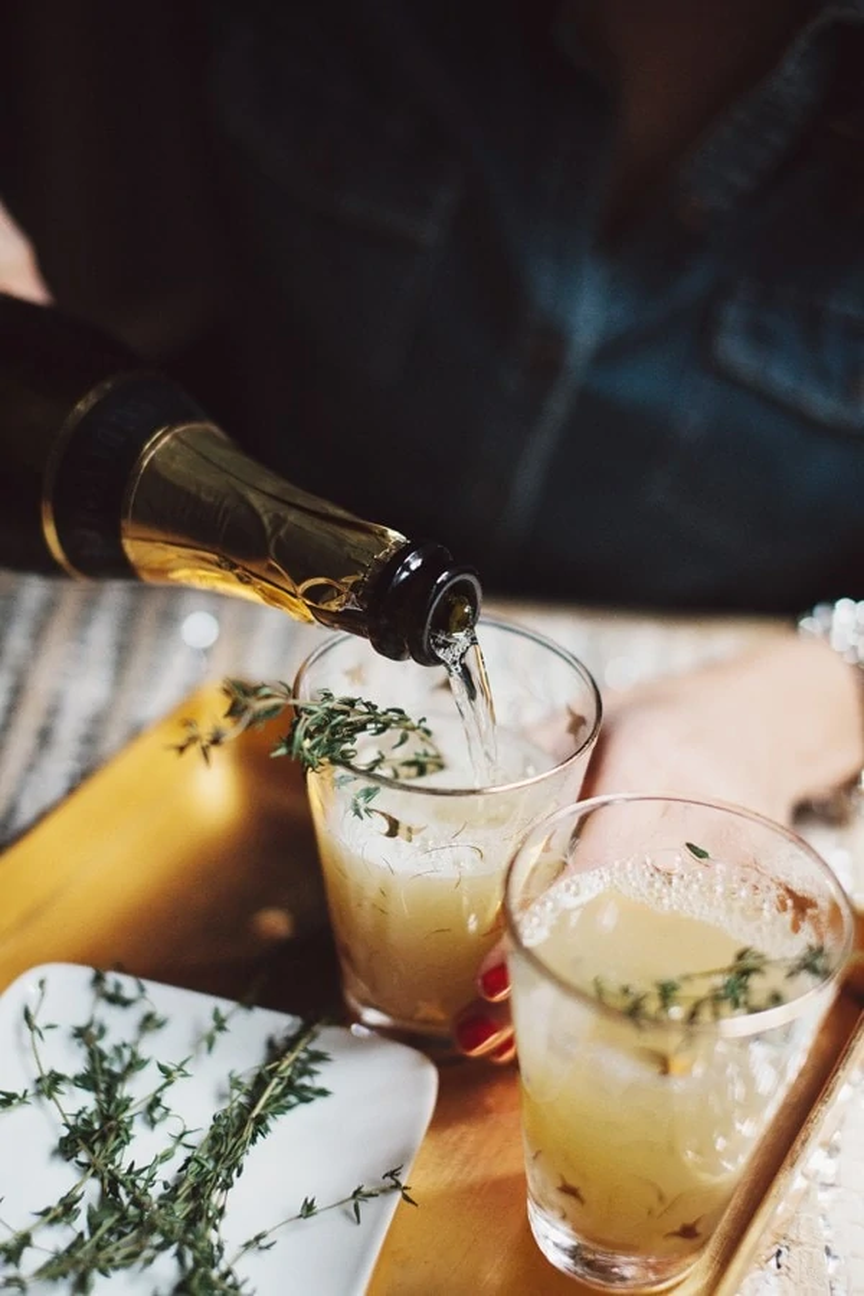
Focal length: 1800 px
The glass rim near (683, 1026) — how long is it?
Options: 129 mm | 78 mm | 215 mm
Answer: 78 mm
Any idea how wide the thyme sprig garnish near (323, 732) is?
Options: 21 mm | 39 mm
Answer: 21 mm
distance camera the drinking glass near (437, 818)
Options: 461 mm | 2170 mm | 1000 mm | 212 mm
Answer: 461 mm
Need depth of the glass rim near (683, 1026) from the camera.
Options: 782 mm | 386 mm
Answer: 386 mm
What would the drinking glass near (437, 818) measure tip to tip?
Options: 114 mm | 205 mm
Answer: 114 mm
